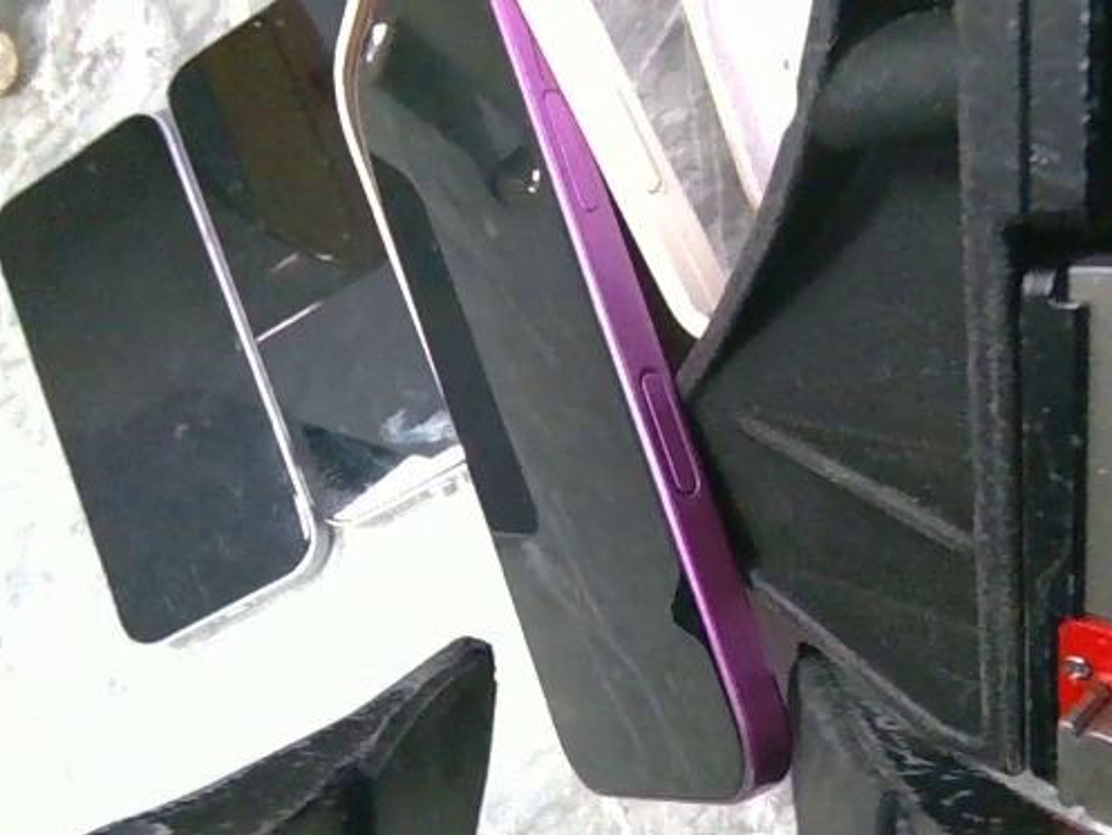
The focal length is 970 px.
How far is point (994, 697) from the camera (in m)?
0.088
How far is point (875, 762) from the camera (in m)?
0.094
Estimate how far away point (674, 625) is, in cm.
13.3
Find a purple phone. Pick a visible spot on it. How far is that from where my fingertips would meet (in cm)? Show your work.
Where the fingertips would meet: at (640, 657), depth ≈ 14.9 cm
Purple phone: at (712, 576), depth ≈ 12.8 cm
Ahead = object depth - fingertip depth = 12.8 - 14.9 = -2.1 cm
Right of the fingertips ≈ 1.0 cm
Down from the fingertips ≈ -1.3 cm
Straight-line distance = √(ahead² + right² + down²) = √((-2.1)² + 1.0² + (-1.3)²) = 2.7 cm
